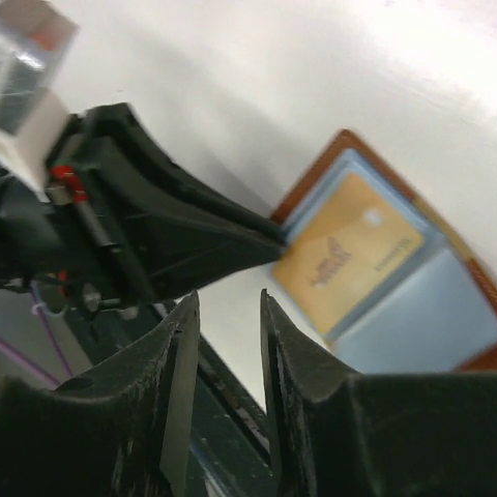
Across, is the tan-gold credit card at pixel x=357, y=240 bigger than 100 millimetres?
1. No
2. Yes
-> 1. No
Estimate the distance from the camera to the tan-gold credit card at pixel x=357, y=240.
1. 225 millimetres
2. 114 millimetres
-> 1. 225 millimetres
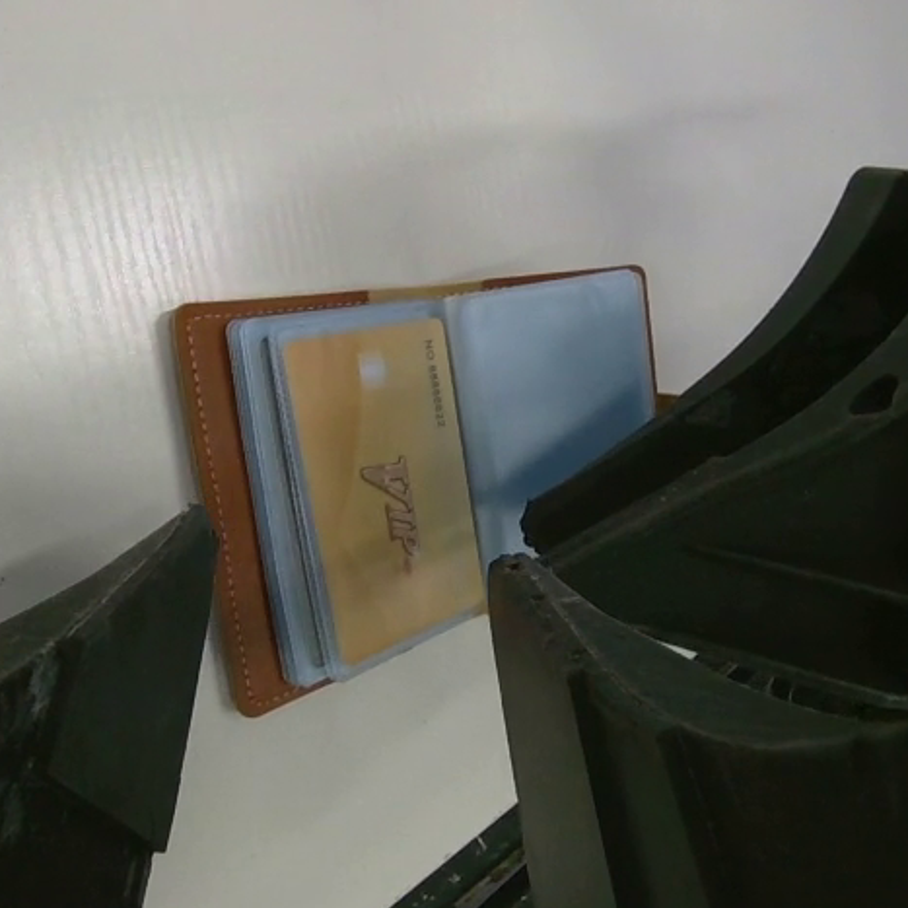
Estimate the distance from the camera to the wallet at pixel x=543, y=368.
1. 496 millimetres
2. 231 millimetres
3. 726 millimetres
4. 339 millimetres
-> 2. 231 millimetres
